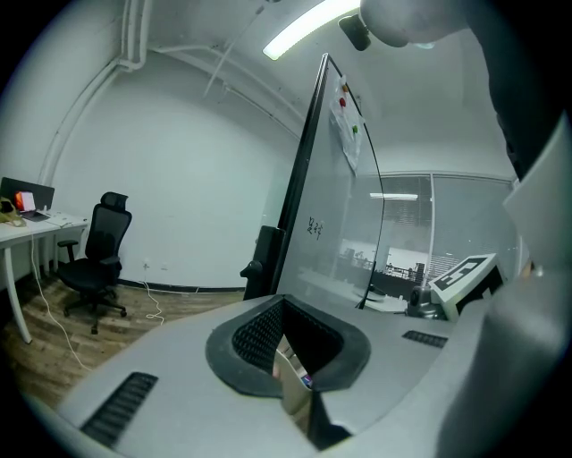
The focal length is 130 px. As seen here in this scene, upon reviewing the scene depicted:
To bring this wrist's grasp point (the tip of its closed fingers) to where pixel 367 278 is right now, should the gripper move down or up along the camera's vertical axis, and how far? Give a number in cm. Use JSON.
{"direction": "down", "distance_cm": 33.2}

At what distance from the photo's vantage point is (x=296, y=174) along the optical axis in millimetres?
181

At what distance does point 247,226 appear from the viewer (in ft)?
7.289

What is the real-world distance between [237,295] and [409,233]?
2933 millimetres

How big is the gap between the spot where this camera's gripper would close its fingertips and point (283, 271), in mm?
75

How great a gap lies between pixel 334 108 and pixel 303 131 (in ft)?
0.545

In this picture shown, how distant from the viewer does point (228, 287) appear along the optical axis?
2.120m

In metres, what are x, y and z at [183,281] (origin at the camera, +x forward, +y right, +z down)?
(1.623, -1.472, 0.756)

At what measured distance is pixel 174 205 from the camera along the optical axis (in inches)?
57.33

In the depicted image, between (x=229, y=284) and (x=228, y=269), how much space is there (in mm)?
289

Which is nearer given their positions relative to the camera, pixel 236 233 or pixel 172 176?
pixel 172 176

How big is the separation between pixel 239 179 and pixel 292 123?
1690 millimetres

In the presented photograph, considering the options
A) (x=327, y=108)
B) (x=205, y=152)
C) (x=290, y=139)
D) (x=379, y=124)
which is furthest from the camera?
(x=290, y=139)

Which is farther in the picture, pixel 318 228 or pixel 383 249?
pixel 383 249

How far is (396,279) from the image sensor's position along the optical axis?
3.784ft

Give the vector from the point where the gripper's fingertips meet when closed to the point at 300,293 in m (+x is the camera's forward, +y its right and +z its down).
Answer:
(0.115, 0.020, 0.061)

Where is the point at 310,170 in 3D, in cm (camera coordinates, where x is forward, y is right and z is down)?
(20.0, 4.0, -9.3)

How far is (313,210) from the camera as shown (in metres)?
0.218

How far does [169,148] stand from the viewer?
4.142ft

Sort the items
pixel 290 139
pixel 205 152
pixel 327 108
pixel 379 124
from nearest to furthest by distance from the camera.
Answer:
pixel 327 108 < pixel 205 152 < pixel 379 124 < pixel 290 139

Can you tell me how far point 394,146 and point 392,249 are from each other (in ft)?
5.668

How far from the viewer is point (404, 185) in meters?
1.635

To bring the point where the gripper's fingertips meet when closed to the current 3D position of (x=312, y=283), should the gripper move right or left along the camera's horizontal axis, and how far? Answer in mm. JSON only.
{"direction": "right", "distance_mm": 46}

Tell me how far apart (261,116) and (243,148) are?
2.695 feet

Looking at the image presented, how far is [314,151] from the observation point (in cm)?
20.2

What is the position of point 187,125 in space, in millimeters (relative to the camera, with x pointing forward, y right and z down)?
(1339, -1345, -1434)
